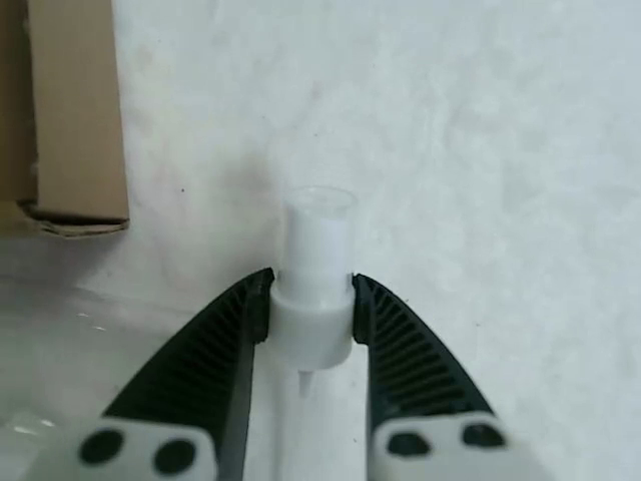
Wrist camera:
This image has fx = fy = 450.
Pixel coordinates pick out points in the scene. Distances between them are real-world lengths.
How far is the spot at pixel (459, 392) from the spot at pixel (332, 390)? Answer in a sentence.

They're about 6.9 centimetres apart.

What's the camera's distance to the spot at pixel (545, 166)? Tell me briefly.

15.7 centimetres or so.

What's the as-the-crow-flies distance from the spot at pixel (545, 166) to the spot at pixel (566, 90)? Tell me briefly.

~2.8 centimetres

